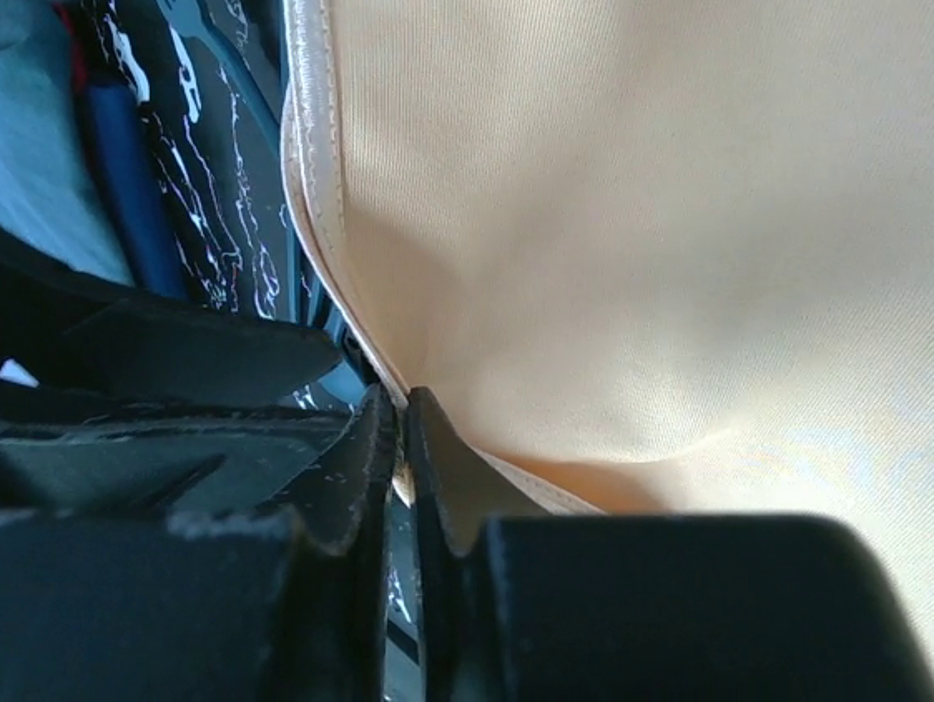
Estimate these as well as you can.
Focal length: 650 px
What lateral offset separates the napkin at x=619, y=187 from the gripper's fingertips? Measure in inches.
1.9in to the right.
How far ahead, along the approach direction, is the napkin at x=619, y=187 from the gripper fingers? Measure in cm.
It's 3.2cm.
